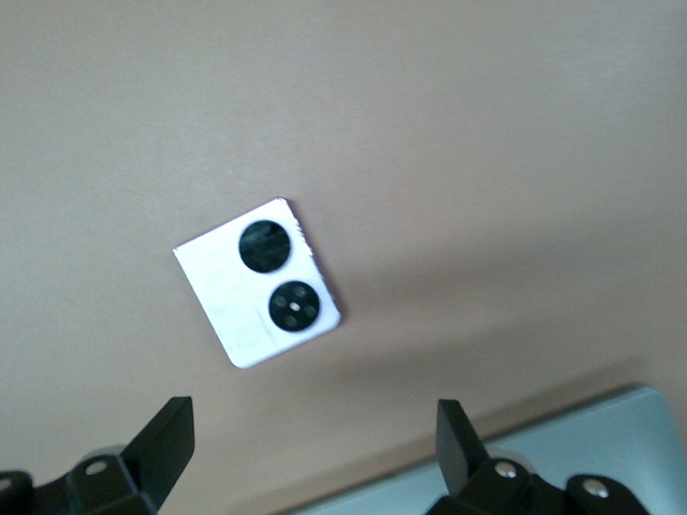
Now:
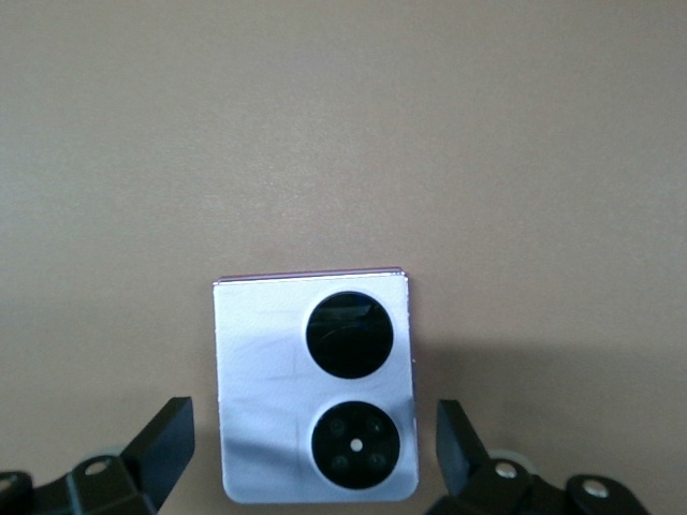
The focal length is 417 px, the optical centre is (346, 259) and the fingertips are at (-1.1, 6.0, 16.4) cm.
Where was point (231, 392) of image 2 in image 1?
[212, 308]
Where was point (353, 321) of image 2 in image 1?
[264, 238]
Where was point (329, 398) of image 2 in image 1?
[269, 287]
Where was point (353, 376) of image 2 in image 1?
[276, 268]
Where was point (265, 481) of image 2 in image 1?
[253, 348]
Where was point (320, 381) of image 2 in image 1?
[259, 279]
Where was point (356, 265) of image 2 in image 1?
[255, 205]
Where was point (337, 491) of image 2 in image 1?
[295, 336]
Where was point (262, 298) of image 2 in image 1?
[206, 246]
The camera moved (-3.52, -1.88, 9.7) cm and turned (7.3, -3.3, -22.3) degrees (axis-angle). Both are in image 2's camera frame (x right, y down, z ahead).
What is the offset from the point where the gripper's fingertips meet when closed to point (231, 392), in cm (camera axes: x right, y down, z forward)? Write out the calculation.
In image 1: (212, 308)
Lens distortion: small
With the camera's turn undone = (212, 308) rotated by (-7.3, 3.3, 22.3) degrees = (217, 310)
Shift in y = 310 - 392 = -82 px
Pixels from centre = 310 - 259 = 51 px
Depth = (focal length · move down - pixels from centre · move ahead) / shift = (417 · (-1.88) - 51 · 9.7) / (-82) = (-783.96 - 494.7) / (-82) = -1278.66 / (-82) = 15.6 cm
Right of the camera = (x - centre x) · depth / focal length = (231 - 346) · 15.6 / 417 = -4.3 cm
Down from the camera = (y - centre y) · depth / focal length = (392 - 259) · 15.6 / 417 = 5.0 cm
From the fingertips = (right, down, depth) - fingertips = (-4.3, 5.0, 15.6) - (-1.1, 6.0, 16.4) = (-3.2, -1.0, -0.8) cm
Between the fingers? maybe
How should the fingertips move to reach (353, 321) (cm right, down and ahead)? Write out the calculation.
In image 1: (264, 238)
Lens distortion: small
With the camera's turn undone = (264, 238) rotated by (-7.3, 3.3, 22.3) degrees = (292, 265)
Shift in x = 292 - 353 = -61 px
Pixels from centre = 292 - 346 = -54 px
Depth = (focal length · move right - pixels from centre · move ahead) / shift = (417 · (-3.52) - (-54) · 9.7) / (-61) = (-1467.84 - (-523.8)) / (-61) = -944.04 / (-61) = 15.5 cm
Right of the camera = (x - centre x) · depth / focal length = (353 - 346) · 15.5 / 417 = 0.3 cm
Down from the camera = (y - centre y) · depth / focal length = (321 - 259) · 15.5 / 417 = 2.3 cm
From the fingertips = (right, down, depth) - fingertips = (0.3, 2.3, 15.5) - (-1.1, 6.0, 16.4) = (1.4, -3.7, -0.9) cm
Between the fingers? no
